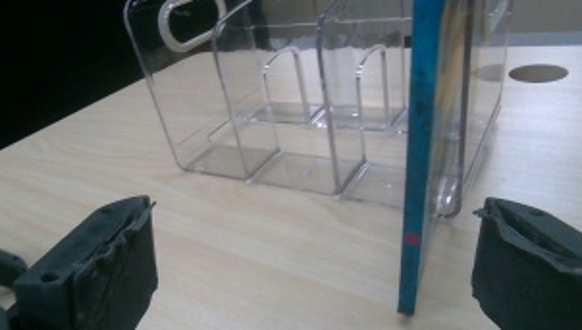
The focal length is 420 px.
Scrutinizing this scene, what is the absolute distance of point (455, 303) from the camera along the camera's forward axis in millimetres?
206

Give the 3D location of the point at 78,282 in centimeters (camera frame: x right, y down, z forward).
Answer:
(-3.2, 1.8, 6.1)

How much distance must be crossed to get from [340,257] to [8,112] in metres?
1.19

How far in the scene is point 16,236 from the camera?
32.9 cm

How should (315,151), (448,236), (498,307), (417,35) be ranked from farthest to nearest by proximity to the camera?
(315,151)
(448,236)
(417,35)
(498,307)

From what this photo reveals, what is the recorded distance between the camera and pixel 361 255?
24.5cm

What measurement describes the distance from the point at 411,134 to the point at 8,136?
126.8 centimetres

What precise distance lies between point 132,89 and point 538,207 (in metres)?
0.54

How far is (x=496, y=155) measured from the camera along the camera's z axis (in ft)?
1.01

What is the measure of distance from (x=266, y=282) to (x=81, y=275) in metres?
0.18

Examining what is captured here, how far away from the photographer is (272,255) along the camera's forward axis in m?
0.26

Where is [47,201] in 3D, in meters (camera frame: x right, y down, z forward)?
(-0.222, 0.033, 0.370)

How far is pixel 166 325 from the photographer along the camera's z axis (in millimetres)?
224

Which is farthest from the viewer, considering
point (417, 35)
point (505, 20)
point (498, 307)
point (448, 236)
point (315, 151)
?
point (315, 151)

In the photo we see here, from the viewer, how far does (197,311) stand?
9.02 inches

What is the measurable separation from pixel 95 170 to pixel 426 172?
349 mm

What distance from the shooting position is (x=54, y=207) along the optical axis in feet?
1.18

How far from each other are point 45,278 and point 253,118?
0.889 feet

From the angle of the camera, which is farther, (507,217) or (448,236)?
(448,236)

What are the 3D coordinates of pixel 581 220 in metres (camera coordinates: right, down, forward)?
(0.163, 0.032, 0.239)

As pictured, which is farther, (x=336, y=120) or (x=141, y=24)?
(x=141, y=24)

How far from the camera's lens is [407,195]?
163 mm

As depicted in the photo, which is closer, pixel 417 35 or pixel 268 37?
pixel 417 35
